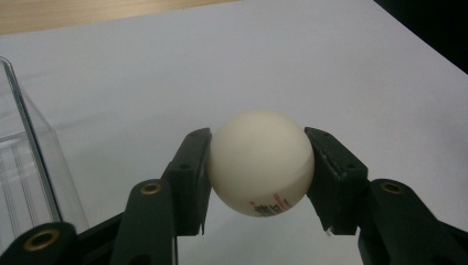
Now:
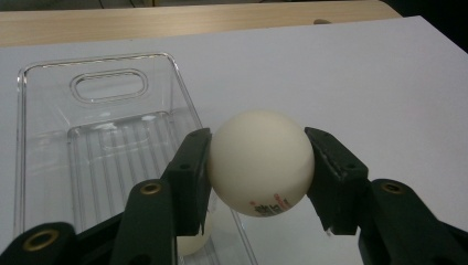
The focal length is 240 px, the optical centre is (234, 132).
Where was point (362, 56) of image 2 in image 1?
[292, 32]
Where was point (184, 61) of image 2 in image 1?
[74, 59]
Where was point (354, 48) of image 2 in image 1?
[283, 23]
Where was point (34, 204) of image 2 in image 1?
out of view
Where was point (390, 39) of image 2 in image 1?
[321, 10]
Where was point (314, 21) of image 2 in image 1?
out of view
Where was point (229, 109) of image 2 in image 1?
[132, 113]
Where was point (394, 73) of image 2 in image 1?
[326, 47]
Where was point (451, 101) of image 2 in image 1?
[382, 70]
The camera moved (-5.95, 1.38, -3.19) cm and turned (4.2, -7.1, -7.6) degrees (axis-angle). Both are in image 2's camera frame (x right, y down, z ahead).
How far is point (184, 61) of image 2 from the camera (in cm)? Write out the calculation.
Match in image 1: (74, 59)
Lens distortion: small
Corrected for the turn = (74, 59) rotated by (-4.2, 7.1, 7.6) degrees = (125, 65)
Parallax in x = 125 - 184 = -59 px
Pixels from centre = 125 - 234 = -109 px
Depth = (focal length · move right - pixels from centre · move ahead) / parallax = (240 · (-5.95) - (-109) · (-3.19)) / (-59) = (-1428 - 347.71) / (-59) = -1775.71 / (-59) = 30.1 cm
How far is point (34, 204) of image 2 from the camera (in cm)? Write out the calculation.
Match in image 1: out of view, so can't triangulate
Depth ≈ 17.9 cm
